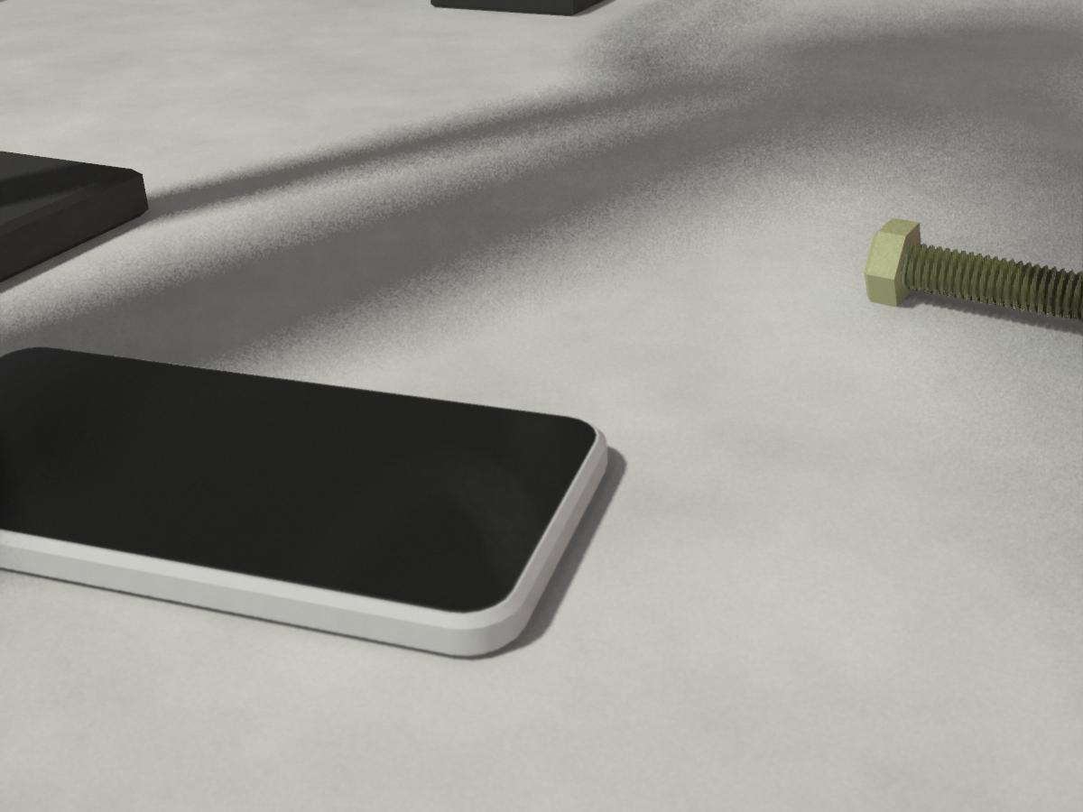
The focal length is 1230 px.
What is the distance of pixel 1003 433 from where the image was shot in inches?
9.87

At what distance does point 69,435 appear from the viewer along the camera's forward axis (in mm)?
242

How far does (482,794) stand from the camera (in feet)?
0.55

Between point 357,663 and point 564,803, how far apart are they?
43mm

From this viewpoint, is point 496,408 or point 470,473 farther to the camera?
point 496,408

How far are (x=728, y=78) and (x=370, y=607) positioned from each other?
0.37 meters

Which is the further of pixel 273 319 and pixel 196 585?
pixel 273 319

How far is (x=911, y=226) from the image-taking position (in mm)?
303

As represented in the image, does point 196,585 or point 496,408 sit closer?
point 196,585

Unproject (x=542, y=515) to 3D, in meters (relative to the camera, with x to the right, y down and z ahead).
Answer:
(0.000, 0.019, 0.213)

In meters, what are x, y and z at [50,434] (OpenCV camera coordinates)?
(-0.097, 0.006, 0.243)

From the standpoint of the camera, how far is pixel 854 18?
0.61 m

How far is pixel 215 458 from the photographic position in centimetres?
23.3

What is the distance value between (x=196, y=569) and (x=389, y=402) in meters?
0.06

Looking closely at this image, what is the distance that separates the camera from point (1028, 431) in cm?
25.1

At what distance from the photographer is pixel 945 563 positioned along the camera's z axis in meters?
0.21

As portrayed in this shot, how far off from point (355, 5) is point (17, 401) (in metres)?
0.47
